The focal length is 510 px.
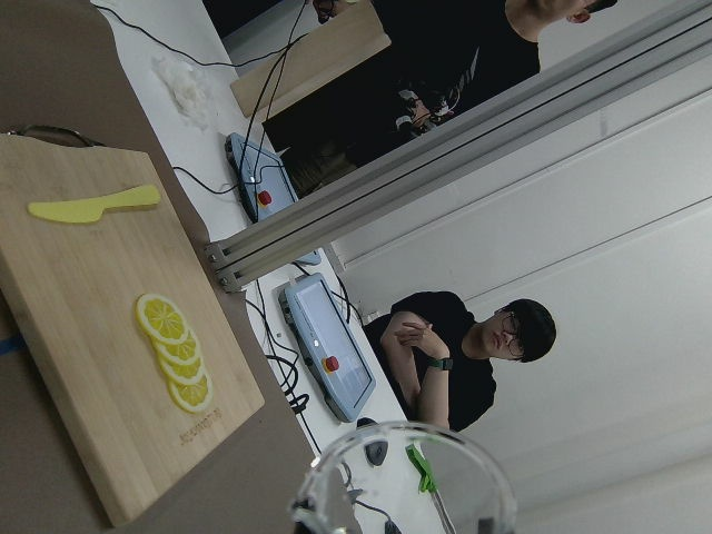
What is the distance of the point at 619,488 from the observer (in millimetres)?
2167

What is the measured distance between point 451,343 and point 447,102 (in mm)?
804

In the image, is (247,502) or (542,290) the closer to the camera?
(247,502)

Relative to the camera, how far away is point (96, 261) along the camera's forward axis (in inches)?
18.13

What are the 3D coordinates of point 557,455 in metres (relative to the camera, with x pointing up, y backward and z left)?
(-0.944, -2.547, -0.994)

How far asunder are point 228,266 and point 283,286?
414 mm

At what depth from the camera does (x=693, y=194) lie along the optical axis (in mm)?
2215

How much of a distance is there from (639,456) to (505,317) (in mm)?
1106

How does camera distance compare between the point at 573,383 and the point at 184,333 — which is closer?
the point at 184,333

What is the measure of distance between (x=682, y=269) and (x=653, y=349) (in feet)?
1.272

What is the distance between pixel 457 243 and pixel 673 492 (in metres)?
1.358

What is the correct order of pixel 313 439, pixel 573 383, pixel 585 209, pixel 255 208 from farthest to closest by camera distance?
1. pixel 573 383
2. pixel 585 209
3. pixel 255 208
4. pixel 313 439

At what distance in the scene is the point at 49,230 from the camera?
1.406ft

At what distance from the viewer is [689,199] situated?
222.1 cm

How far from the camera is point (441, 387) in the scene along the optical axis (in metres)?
1.484

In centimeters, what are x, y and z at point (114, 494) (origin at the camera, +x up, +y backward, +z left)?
(-17.1, -38.2, 18.1)

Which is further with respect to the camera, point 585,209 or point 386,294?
point 386,294

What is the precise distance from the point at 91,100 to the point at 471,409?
1.429 metres

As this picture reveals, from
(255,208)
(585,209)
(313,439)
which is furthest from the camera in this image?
(585,209)

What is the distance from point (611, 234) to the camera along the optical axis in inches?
91.00

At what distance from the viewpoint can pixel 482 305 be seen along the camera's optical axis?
2498 millimetres

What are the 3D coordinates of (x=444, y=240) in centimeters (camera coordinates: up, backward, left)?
(11.9, -249.3, -42.2)

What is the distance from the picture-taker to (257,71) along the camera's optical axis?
1.236 meters
